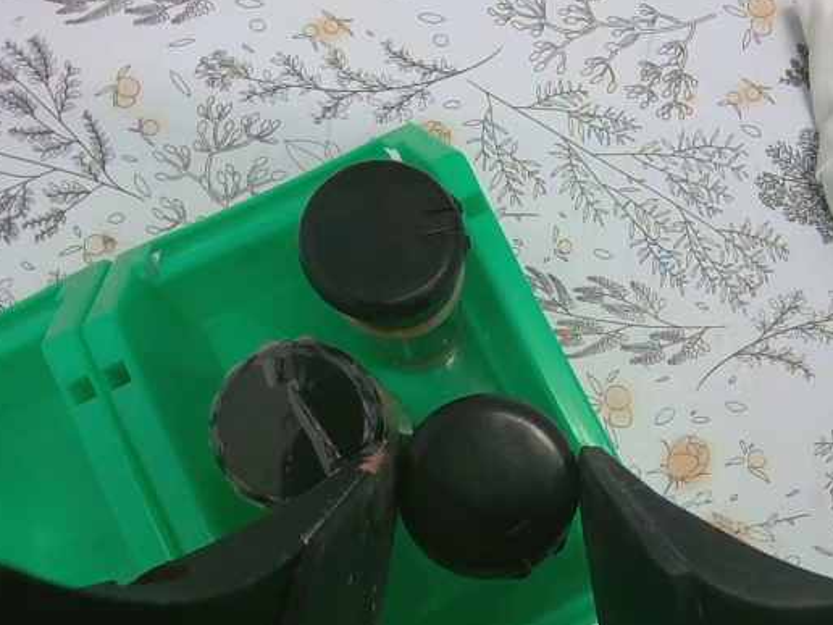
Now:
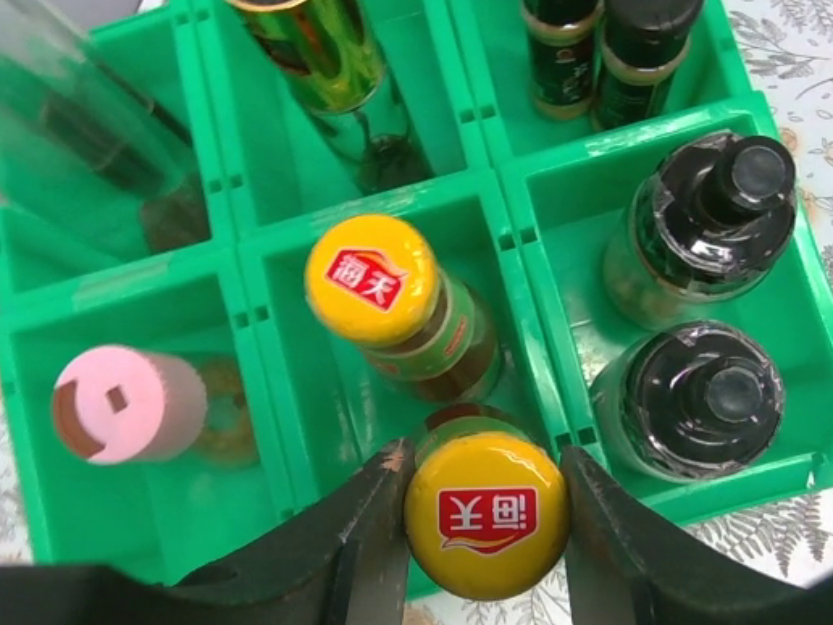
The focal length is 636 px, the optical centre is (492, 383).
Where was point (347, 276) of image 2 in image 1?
out of view
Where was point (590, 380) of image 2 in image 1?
out of view
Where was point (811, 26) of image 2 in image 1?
[695, 283]
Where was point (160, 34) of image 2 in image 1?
out of view
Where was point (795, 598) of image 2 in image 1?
on the gripper
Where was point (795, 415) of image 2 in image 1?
out of view
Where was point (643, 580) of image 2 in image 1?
on the gripper
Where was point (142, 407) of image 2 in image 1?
out of view
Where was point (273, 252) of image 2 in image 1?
out of view
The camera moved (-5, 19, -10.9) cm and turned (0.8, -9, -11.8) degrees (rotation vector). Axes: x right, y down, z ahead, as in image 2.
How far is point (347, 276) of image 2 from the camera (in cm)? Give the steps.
Same point in image 1: out of view, so can't triangulate
Depth by eye: about 15.7 cm
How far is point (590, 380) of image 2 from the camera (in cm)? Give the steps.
Same point in image 1: out of view, so can't triangulate
Depth by eye: about 34.0 cm
